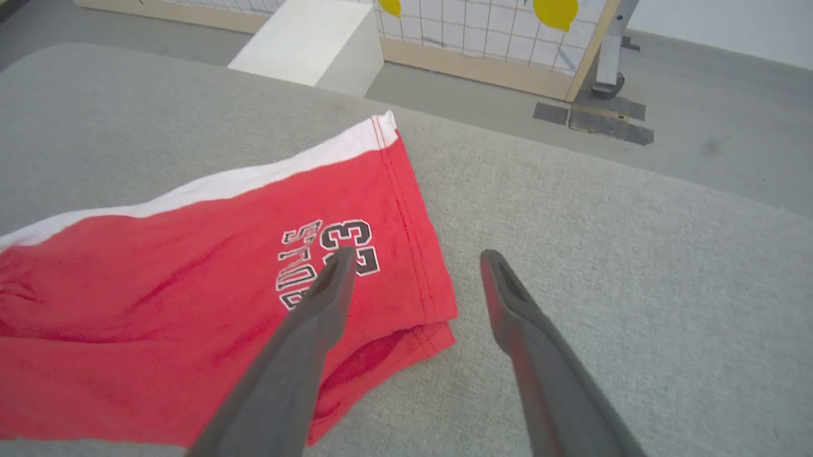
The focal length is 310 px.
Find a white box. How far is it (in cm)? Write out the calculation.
Pixel: (311, 41)
Edges: (261, 27), (382, 54)
Span in the image = sqrt((382 - 261)^2 + (54 - 27)^2) = 124 px
Real span: about 28.3 cm
Depth = focal length * real span / span in the image = 310 * 28.3 / 124 = 70.8 cm
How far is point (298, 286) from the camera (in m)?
0.18
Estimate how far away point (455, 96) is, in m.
0.75
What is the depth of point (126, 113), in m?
0.29
